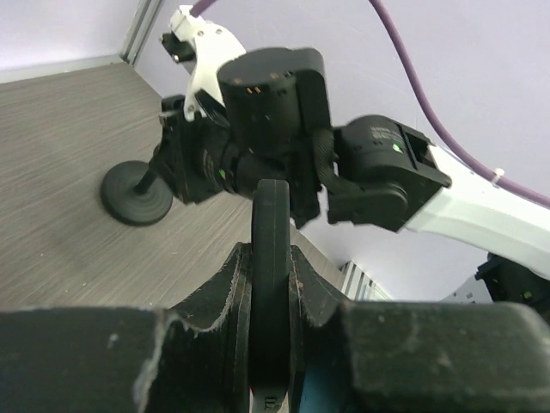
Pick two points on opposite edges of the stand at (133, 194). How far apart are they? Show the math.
Real size ≈ 11.4 cm
Edge pixels: (110, 169), (158, 221)
Size in pixels = √((158 − 110)² + (221 − 169)²) = 71 px
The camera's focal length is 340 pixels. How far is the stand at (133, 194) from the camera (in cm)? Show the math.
Distance = focal length × real size ÷ size in pixels = 340 × 11.4 ÷ 71 = 54.6 cm
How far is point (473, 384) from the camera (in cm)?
3.0
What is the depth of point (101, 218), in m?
0.505
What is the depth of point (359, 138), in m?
0.248
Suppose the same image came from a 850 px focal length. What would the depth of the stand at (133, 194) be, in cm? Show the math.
Distance = focal length × real size ÷ size in pixels = 850 × 11.4 ÷ 71 = 136.5 cm
